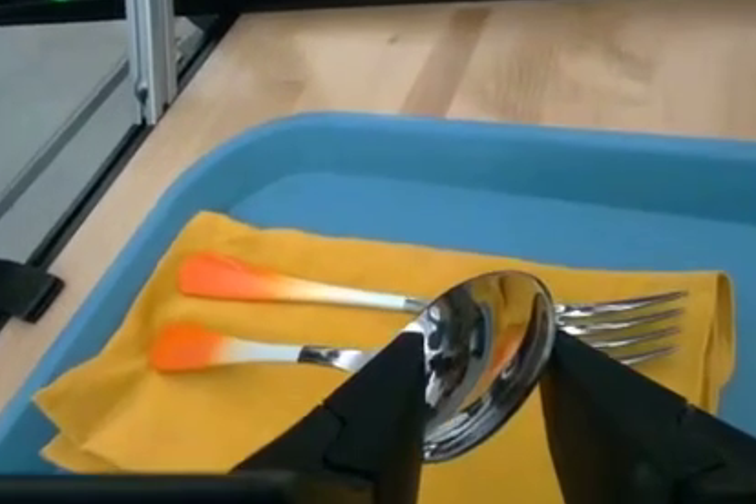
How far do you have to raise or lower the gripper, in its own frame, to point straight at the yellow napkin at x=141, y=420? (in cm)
down: 7.8

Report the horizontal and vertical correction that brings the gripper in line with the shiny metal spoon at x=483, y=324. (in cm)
right: 0.0, up: 0.8

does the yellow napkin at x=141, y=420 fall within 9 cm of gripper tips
Nope.

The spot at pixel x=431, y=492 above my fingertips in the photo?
Nope.

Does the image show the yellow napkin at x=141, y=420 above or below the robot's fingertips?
Below.

